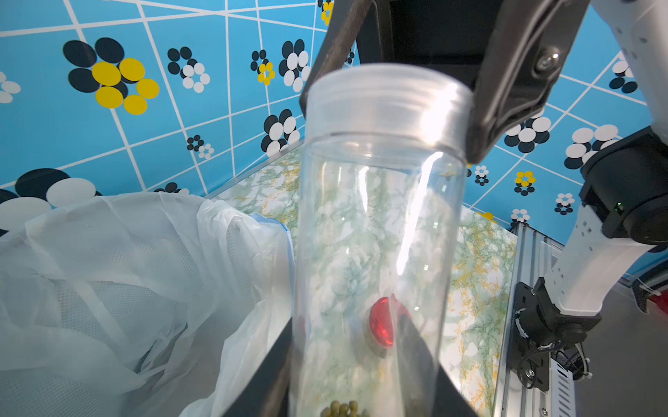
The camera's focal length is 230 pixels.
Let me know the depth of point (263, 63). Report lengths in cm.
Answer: roughly 58.4 cm
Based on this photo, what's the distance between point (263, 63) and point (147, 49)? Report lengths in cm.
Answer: roughly 24.6 cm
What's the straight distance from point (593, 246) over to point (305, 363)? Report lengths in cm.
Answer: roughly 40.9 cm
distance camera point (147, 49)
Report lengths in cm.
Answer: roughly 38.8 cm
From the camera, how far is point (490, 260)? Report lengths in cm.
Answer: roughly 61.8 cm
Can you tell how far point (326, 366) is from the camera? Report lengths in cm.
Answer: roughly 6.3 cm
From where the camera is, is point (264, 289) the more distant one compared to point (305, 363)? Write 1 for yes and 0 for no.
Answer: 1
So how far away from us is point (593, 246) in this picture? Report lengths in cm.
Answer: roughly 30.3 cm
